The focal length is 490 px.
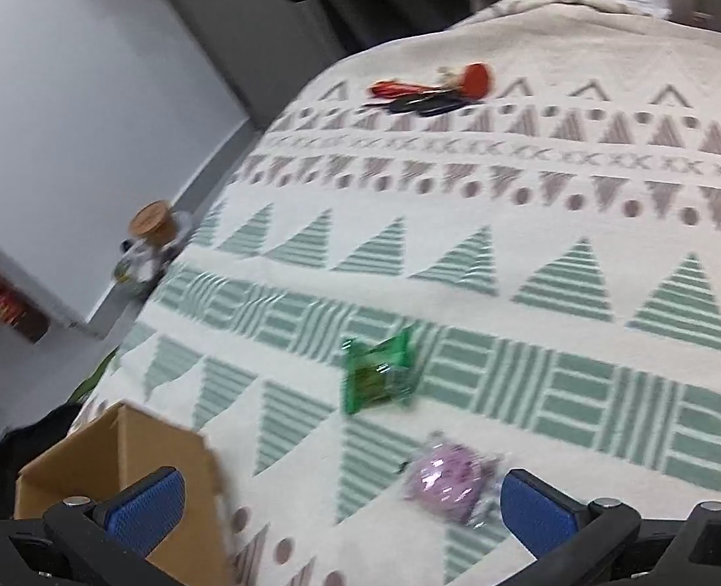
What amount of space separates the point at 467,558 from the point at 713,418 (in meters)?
0.162

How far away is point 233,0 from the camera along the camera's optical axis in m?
1.262

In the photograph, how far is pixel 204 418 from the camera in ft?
1.293

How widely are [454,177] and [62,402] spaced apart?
136.0 cm

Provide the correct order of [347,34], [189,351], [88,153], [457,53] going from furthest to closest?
[88,153]
[347,34]
[457,53]
[189,351]

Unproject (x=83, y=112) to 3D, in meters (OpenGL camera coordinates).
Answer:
(-0.787, 0.546, -1.205)

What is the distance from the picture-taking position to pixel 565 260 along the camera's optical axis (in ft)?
1.089

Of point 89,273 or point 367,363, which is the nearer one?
point 367,363

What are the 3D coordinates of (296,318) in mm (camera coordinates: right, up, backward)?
(-54, -21, -413)

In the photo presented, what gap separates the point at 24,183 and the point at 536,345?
1.345m

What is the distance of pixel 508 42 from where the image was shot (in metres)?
0.516

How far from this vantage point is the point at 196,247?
0.543 m

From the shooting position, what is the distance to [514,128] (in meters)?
0.443

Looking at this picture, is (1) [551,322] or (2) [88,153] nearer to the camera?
(1) [551,322]

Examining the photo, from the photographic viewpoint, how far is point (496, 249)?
0.366m

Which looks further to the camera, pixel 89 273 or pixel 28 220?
pixel 89 273

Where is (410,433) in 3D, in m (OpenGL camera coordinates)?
(0.032, -0.089, -0.307)

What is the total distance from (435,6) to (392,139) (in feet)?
0.808

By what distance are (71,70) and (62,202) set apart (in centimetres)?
39.3

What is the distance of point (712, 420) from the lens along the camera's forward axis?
0.721 ft

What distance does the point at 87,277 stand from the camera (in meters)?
1.313

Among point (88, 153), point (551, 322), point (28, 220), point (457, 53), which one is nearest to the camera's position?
point (551, 322)

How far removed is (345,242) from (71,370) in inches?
50.90
